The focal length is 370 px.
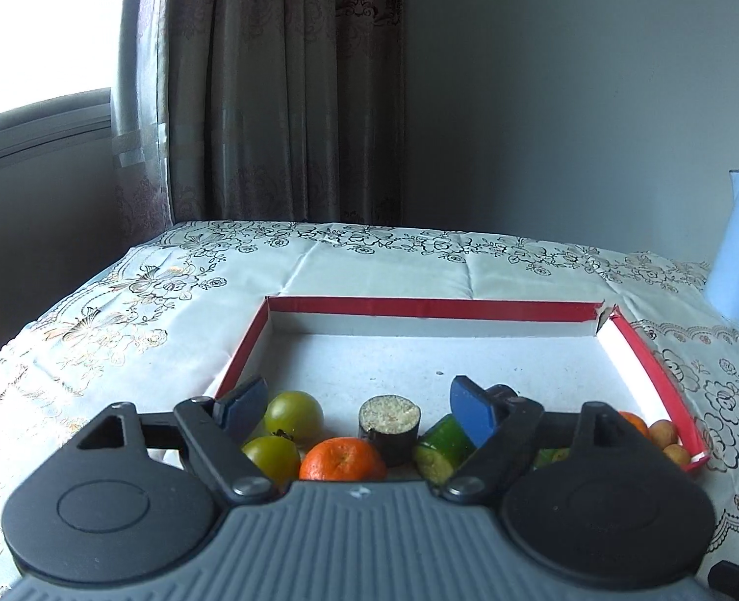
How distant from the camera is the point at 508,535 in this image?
0.047m

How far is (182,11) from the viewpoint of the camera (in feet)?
1.417

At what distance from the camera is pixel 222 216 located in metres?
0.655

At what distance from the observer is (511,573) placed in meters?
0.039

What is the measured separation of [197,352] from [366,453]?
184 millimetres

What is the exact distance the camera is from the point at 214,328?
1.027 feet

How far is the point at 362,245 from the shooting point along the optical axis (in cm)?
48.9

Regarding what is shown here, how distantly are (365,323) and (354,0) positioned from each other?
1.043 m

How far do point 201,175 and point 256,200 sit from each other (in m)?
0.142

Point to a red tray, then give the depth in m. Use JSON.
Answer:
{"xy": [429, 308], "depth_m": 0.298}

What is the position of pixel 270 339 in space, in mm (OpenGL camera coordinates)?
(-81, -32, -293)

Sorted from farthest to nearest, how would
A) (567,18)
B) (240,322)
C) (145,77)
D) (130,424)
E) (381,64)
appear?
(381,64) > (567,18) > (145,77) > (240,322) > (130,424)

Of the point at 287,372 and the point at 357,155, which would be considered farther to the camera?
the point at 357,155

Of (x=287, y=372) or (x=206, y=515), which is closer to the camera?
(x=206, y=515)

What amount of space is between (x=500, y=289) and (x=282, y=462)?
12.18 inches

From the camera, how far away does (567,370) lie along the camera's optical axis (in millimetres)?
266

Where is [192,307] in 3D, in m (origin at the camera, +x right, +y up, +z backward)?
(-0.178, -0.008, -0.339)

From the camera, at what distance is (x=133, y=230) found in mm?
613
